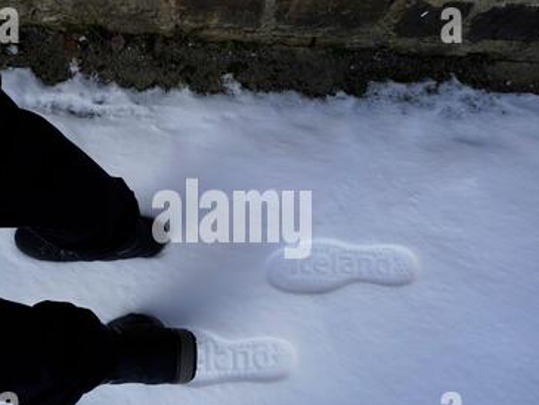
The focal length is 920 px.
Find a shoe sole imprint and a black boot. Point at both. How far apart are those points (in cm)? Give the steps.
Shoe sole imprint: pixel (341, 266), depth ≈ 186.0 cm
Black boot: pixel (64, 254), depth ≈ 182.5 cm
Offset across the image ≈ 55.3 cm
Depth offset = 186.0 − 182.5 = 3.5 cm
Straight-line distance = √(offset across the image² + depth offset²) = √(55.3² + 3.5²) = 55.4 cm
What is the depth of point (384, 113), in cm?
195.8
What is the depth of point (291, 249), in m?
1.862
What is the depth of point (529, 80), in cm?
200.5
